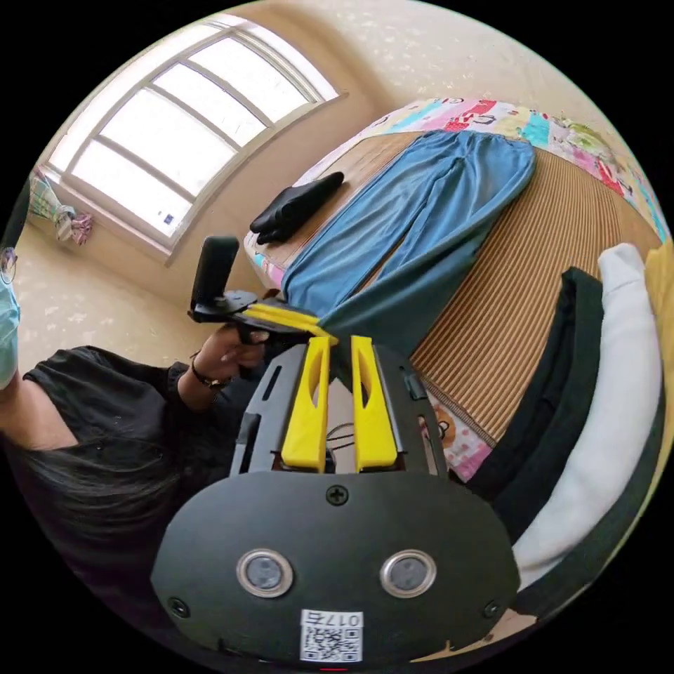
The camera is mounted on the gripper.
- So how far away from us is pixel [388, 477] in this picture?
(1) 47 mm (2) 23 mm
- 1
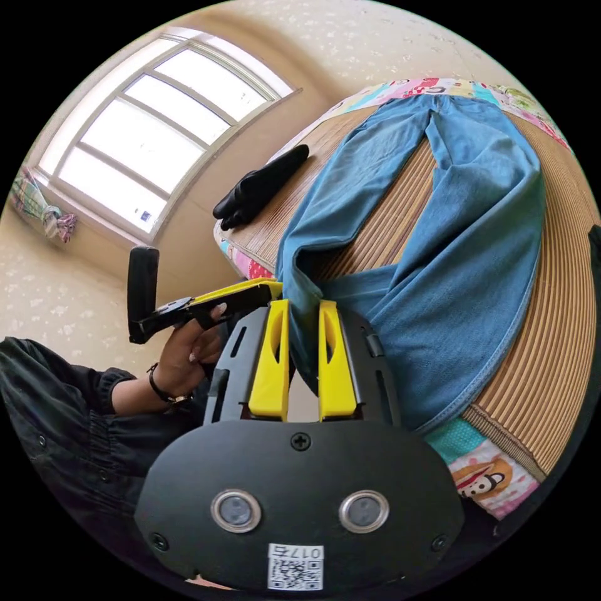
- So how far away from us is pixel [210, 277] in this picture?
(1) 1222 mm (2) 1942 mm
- 1
